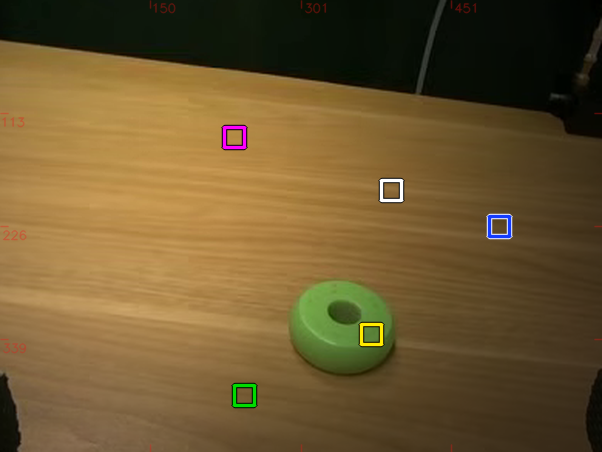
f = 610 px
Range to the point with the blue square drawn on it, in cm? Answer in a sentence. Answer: The point with the blue square drawn on it sits 42.5 centimeters from the camera.
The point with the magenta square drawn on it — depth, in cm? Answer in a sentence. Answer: The point with the magenta square drawn on it is at a depth of 47.8 centimeters.
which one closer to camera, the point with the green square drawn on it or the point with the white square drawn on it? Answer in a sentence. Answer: Out of the point with the green square drawn on it and the point with the white square drawn on it, closest to the camera is the point with the green square drawn on it.
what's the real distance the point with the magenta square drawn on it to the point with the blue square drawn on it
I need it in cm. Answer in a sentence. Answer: Straight-line distance, the point with the magenta square drawn on it to the point with the blue square drawn on it: 21.1 centimeters.
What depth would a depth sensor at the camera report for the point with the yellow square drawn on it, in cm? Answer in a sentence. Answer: The camera is separated from the point with the yellow square drawn on it by 29.3 centimeters.
